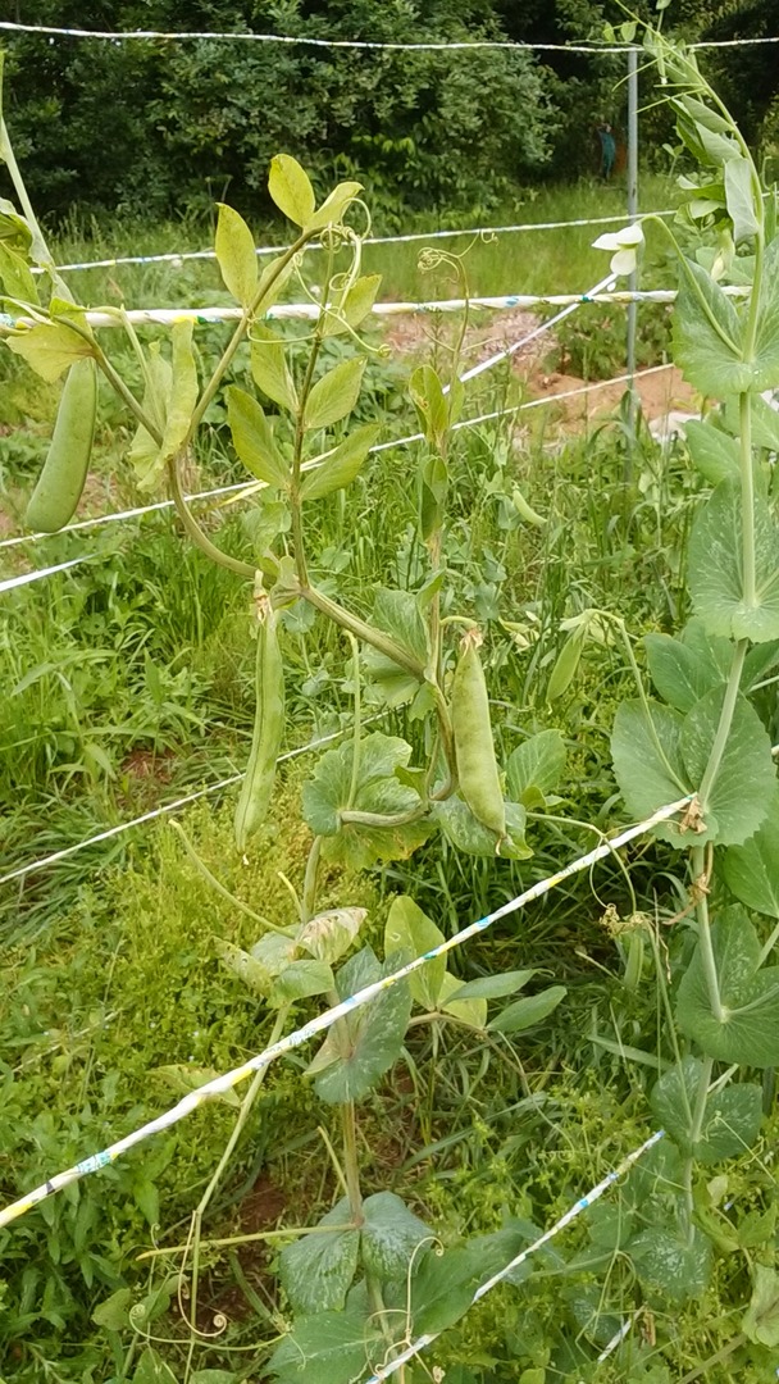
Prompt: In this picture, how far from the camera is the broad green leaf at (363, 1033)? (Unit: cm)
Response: 63.1 centimeters.

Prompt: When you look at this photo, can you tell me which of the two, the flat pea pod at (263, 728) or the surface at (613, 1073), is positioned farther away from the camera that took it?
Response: The surface at (613, 1073).

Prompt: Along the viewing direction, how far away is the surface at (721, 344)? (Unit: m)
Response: 0.575 meters.

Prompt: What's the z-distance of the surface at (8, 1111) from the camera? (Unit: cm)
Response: 77.3 centimeters.

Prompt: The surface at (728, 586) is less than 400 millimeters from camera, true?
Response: No.

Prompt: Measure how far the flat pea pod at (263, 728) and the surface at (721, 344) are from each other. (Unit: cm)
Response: 20.2 centimeters.

